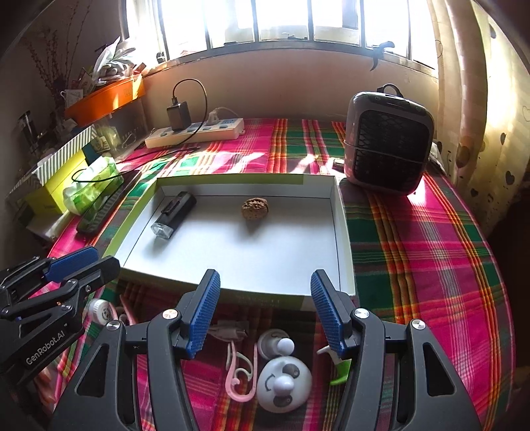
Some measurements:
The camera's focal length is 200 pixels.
Prompt: Hey, quick question: would the walnut be too wide for the gripper if the fingers open to 5.7 centimetres?
A: No
B: Yes
Response: A

Prompt: Express, in the camera's frame, the shift needed to bring the walnut at <254, 208> to the location of the small flashlight at <175, 211>: left/right, up/down, forward/back.
A: right by 9.6 centimetres / down by 0.2 centimetres / forward by 1.5 centimetres
B: left by 9.6 centimetres / down by 0.2 centimetres / forward by 1.5 centimetres
Response: B

